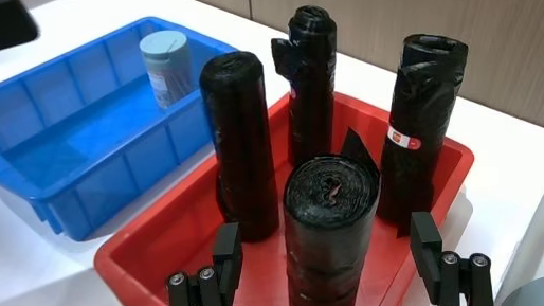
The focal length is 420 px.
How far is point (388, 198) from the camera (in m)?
0.350
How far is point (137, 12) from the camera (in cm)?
68.4
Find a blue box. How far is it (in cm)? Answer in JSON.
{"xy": [77, 137], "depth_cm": 44.6}
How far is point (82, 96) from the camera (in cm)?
47.3
